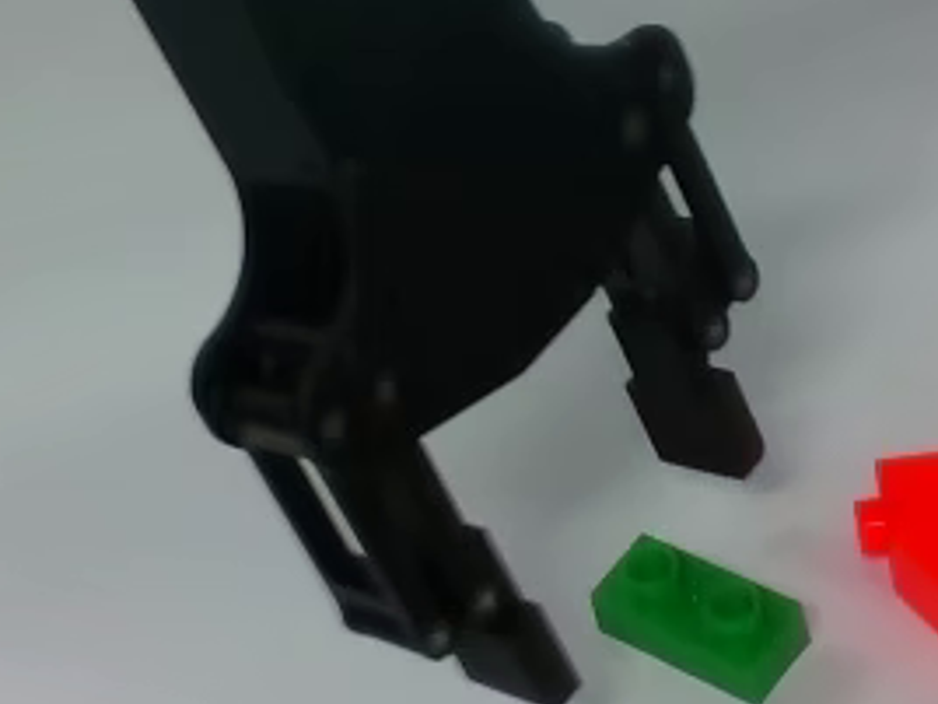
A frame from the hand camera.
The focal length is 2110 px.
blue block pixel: Can't see any blue block
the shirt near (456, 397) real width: Can't see any shirt
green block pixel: (701, 618)
